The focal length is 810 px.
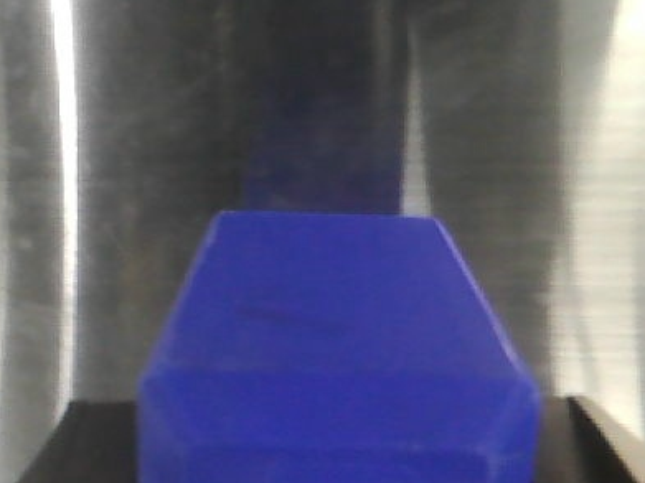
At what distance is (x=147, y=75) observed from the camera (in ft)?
0.614

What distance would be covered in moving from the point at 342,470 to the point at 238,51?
0.127 meters

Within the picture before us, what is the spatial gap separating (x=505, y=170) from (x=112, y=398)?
0.111 m

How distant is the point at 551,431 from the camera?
0.331 ft

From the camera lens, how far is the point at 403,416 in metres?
0.081

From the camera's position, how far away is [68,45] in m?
0.186

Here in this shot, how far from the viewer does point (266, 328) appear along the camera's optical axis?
9.3 centimetres

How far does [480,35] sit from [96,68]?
0.087 m

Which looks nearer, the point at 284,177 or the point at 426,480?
the point at 426,480

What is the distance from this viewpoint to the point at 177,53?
186mm

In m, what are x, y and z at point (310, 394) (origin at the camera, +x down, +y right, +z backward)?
(0.015, -0.001, -0.082)

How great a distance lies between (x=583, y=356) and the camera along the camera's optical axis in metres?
0.200

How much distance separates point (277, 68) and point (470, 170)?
51 millimetres

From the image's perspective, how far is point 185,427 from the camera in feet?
0.256

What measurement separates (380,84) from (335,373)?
114 mm

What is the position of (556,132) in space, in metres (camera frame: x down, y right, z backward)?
(-0.025, 0.054, -0.189)

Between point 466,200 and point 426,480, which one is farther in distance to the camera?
point 466,200

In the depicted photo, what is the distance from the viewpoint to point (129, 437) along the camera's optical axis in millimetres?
96

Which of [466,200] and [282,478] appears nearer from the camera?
[282,478]

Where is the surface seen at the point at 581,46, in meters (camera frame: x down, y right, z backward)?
(-0.044, 0.058, -0.184)

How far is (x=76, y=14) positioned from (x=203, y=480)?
137 mm
